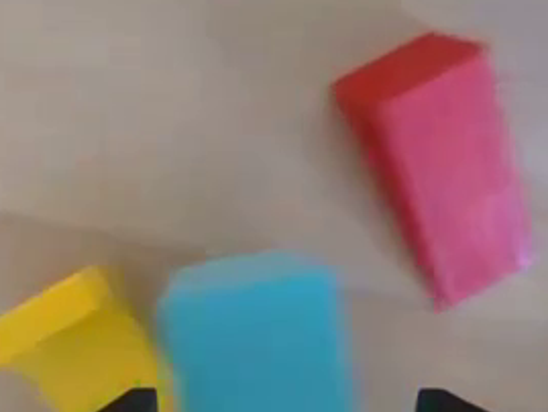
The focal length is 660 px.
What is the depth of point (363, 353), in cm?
17.2
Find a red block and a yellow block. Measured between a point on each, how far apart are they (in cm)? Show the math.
Red block: at (416, 98), depth ≈ 14.1 cm
Yellow block: at (72, 339), depth ≈ 13.3 cm
Difference in the image plane ≈ 8.8 cm
Depth difference = 14.1 − 13.3 = 0.8 cm
Straight-line distance = √(difference in the image plane² + depth difference²) = √(8.8² + 0.8²) = 8.8 cm
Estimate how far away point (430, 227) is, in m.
0.154
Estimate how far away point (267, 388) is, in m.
0.128
